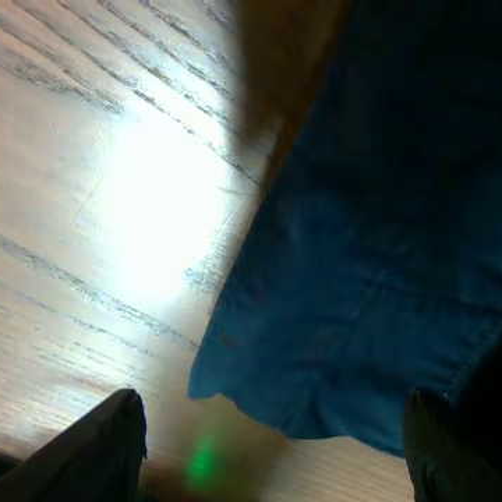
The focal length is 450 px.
Could you work out how far sideways the hand must move to line up with the navy hem @ [480, 279]? (in millimeters) right by 68 mm
I want to know how far the navy hem @ [480, 279] is from the camera. (in millimeters) 147 mm
